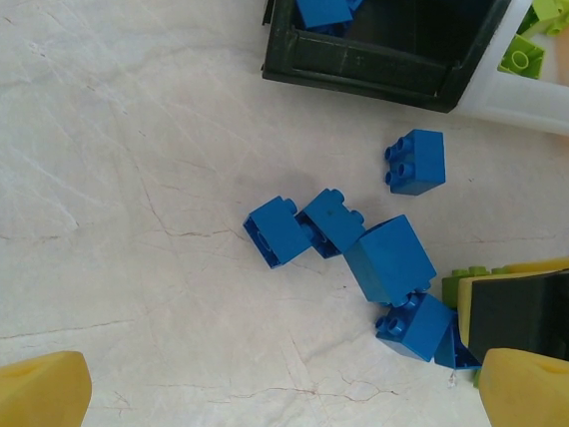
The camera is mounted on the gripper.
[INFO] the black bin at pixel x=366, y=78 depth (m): 0.229
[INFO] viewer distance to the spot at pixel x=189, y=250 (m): 0.219
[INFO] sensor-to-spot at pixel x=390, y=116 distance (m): 0.266
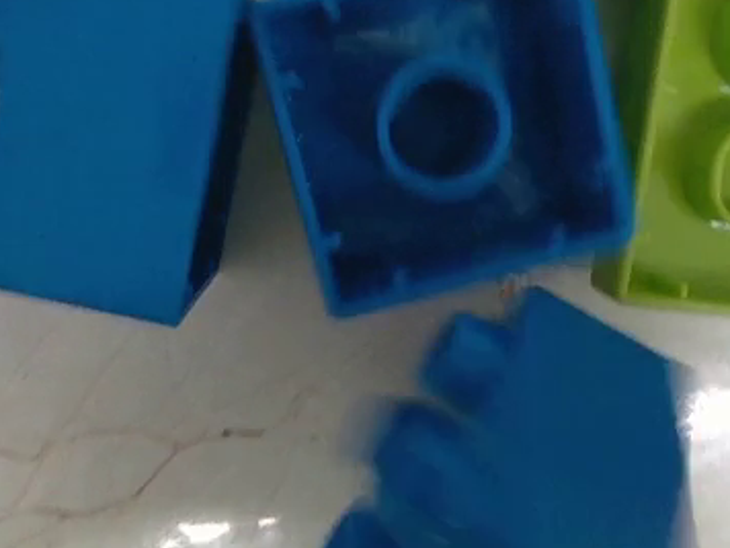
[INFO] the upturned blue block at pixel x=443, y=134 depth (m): 0.084
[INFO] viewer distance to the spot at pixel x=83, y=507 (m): 0.107
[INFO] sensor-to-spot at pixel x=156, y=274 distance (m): 0.071
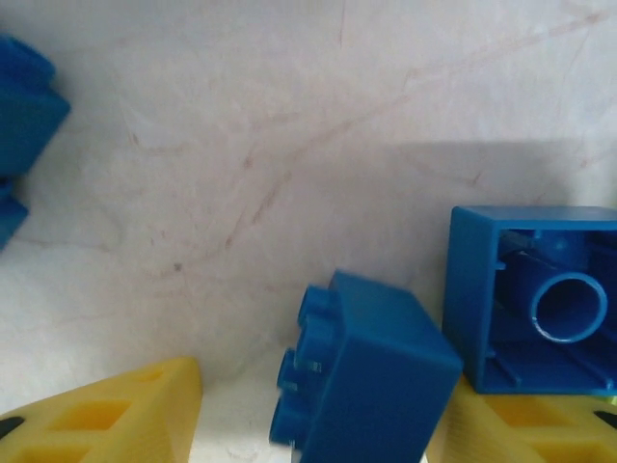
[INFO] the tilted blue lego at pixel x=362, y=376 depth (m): 0.058
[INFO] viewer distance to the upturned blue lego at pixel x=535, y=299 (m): 0.064
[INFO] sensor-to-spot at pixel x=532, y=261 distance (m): 0.069
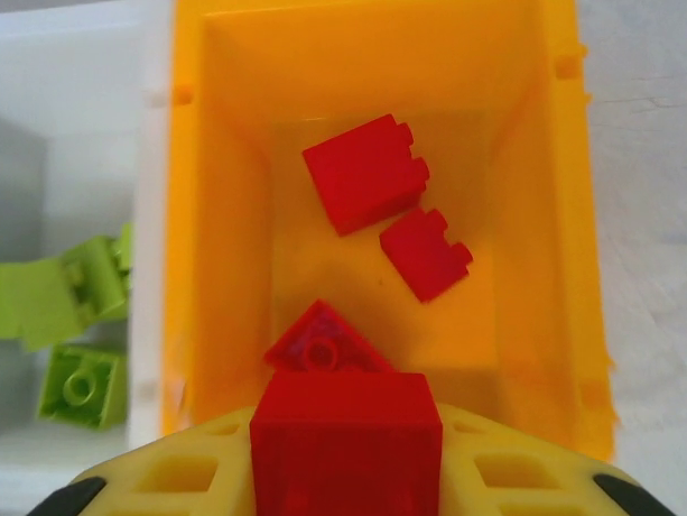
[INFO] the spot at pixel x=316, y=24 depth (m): 0.144
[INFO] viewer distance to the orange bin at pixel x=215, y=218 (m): 0.144
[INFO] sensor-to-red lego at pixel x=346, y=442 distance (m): 0.072
